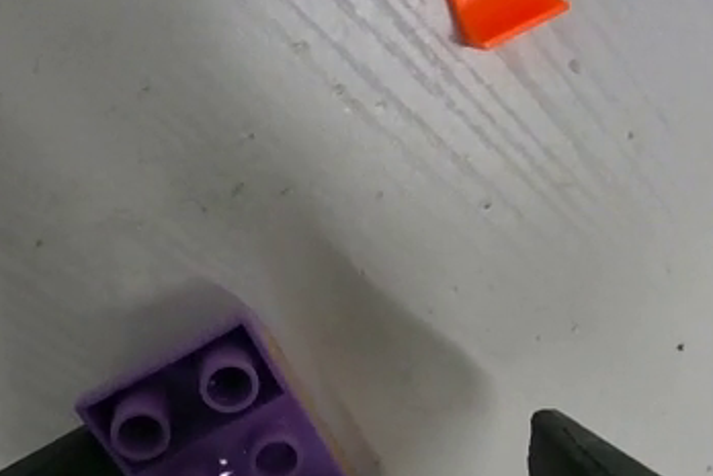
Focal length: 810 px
Test item: indicate whether the purple brick is located left or right of the gripper. -> left
